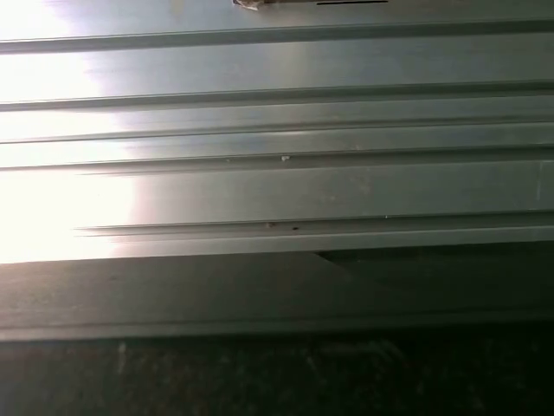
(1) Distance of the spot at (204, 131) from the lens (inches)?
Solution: The spot at (204, 131) is at a depth of 8.4 inches.
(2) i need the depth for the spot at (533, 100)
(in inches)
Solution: The distance from the camera to the spot at (533, 100) is 8.3 inches.
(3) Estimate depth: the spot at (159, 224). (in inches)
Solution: Along the camera's viewing axis, the spot at (159, 224) is 8.4 inches out.
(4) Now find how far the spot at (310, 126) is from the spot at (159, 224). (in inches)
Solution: The direct distance between the spot at (159, 224) and the spot at (310, 126) works out to 4.4 inches.
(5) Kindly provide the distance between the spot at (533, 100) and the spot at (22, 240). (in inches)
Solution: The straight-line distance between the spot at (533, 100) and the spot at (22, 240) is 13.0 inches.
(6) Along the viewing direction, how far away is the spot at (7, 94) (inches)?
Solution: Relative to the camera, the spot at (7, 94) sits at a depth of 8.4 inches.
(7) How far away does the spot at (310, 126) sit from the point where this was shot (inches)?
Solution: From where the picture was taken, the spot at (310, 126) is about 8.4 inches away.
